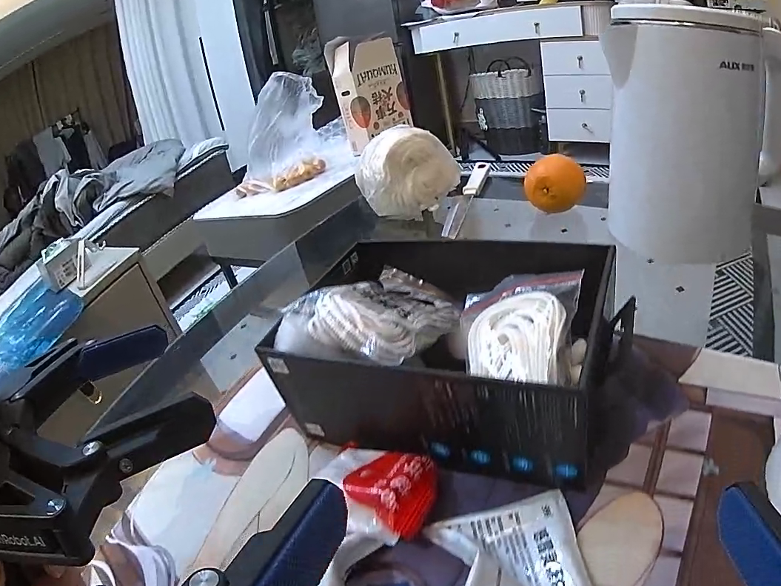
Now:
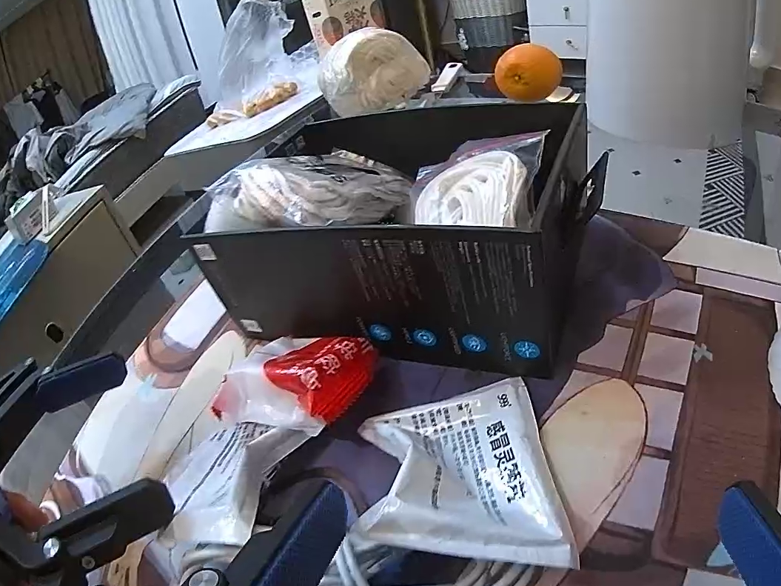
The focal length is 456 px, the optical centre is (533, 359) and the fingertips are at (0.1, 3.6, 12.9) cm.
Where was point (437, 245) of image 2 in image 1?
[500, 392]
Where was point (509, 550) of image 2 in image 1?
out of view
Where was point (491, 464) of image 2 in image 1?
[538, 564]
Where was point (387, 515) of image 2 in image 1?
out of view
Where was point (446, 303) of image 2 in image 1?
[502, 433]
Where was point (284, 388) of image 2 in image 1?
[363, 503]
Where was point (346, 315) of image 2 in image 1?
[409, 434]
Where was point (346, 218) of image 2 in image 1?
[411, 352]
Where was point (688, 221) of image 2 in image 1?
[699, 333]
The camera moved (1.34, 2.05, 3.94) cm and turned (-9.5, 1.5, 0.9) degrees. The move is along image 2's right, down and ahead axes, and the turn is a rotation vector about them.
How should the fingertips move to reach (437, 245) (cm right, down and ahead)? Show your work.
Match in image 1: (500, 392)
Lens distortion: small
With the camera's turn undone = (500, 392) rotated by (9.5, -1.5, -0.9) degrees = (488, 317)
Parallax in y = 317 - 245 = 72 px
Pixels from centre = 317 - 359 = -42 px
Depth = (focal length · move down - pixels from centre · move ahead) / parallax = (456 · 2.05 - (-42) · 3.94) / 72 = (934.8 - (-165.48)) / 72 = 1100.28 / 72 = 15.3 cm
Right of the camera ≈ -3.4 cm
Down from the camera ≈ -4.0 cm
From the fingertips = (right, down, depth) - fingertips = (-3.4, -4.0, 15.3) - (0.1, 3.6, 12.9) = (-3.5, -7.6, 2.4) cm
If I closed now, would that point be between the fingertips? no
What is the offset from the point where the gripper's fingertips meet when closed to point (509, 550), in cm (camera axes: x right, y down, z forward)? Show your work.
Match in image 1: out of view, so can't triangulate
Depth by eye ≈ 12.6 cm
Right of the camera ≈ -0.7 cm
Down from the camera ≈ 5.6 cm
From the fingertips = (right, down, depth) - fingertips = (-0.7, 5.6, 12.6) - (0.1, 3.6, 12.9) = (-0.8, 2.0, -0.3) cm
If I closed now, would that point be between the fingertips? no
